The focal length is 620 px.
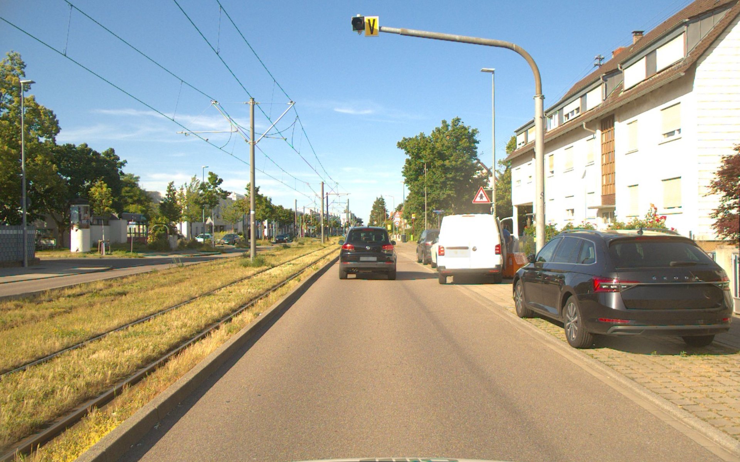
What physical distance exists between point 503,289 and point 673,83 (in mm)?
13813

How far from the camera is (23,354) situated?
25.7 ft

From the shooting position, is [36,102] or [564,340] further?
[36,102]

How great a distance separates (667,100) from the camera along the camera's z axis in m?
25.0

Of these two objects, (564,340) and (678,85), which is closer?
(564,340)

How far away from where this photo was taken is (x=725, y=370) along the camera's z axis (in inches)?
261

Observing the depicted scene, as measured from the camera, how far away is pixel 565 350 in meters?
8.04

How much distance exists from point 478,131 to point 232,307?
55.6 m

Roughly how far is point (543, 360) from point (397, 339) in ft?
6.97

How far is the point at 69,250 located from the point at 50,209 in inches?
176

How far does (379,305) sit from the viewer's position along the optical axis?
12.8m

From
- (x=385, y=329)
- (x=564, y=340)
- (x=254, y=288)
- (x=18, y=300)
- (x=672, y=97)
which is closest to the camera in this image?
(x=564, y=340)

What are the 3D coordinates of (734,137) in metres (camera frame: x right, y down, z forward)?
(13.03, -3.11, 22.60)

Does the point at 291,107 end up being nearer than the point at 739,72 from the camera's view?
No

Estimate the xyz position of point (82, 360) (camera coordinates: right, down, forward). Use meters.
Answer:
(-3.39, 1.48, 7.19)

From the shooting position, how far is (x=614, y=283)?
24.1 feet

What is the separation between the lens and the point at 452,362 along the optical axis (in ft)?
23.6

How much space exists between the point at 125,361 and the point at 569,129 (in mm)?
31186

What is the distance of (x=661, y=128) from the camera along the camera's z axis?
83.8 feet

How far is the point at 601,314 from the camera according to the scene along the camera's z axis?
7.32 meters

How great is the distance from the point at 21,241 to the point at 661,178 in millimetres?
29860

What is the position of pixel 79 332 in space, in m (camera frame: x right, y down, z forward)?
(-4.48, 1.51, 9.40)

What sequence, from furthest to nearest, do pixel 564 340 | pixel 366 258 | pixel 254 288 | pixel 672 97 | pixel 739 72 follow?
pixel 672 97 → pixel 739 72 → pixel 366 258 → pixel 254 288 → pixel 564 340
